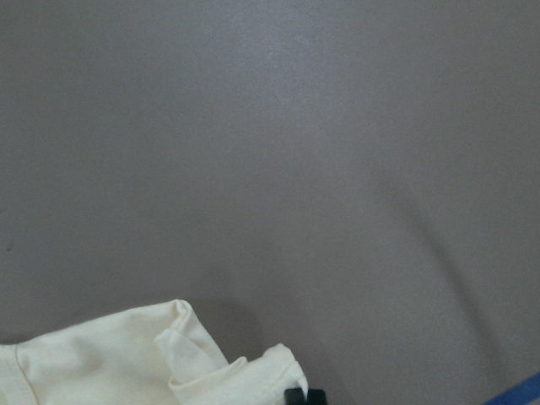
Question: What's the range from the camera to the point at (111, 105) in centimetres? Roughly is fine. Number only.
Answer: 21

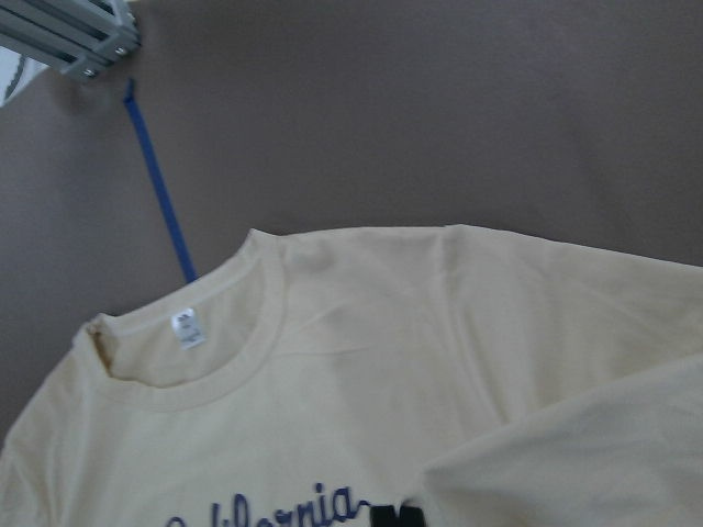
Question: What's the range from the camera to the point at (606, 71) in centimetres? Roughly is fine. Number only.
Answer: 28

